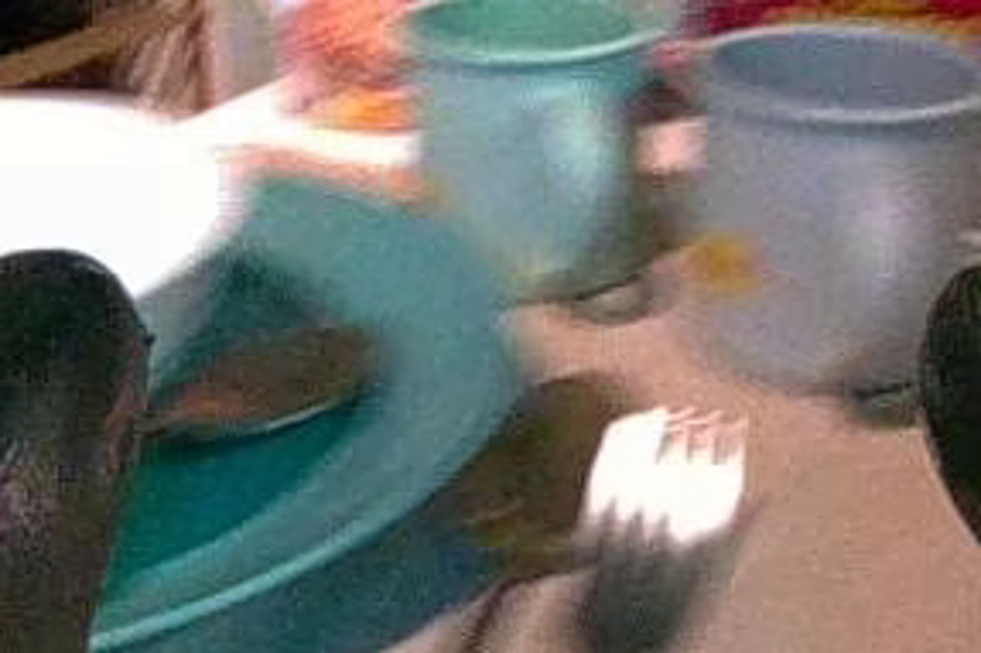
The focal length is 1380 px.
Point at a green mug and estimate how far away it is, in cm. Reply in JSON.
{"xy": [534, 121], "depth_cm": 39.1}
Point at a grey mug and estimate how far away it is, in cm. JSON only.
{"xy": [825, 200], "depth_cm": 34.7}
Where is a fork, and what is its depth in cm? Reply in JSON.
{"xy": [623, 528], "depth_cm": 29.4}
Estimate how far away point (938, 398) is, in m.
0.099
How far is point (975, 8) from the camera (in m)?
0.438
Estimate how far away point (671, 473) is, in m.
0.303
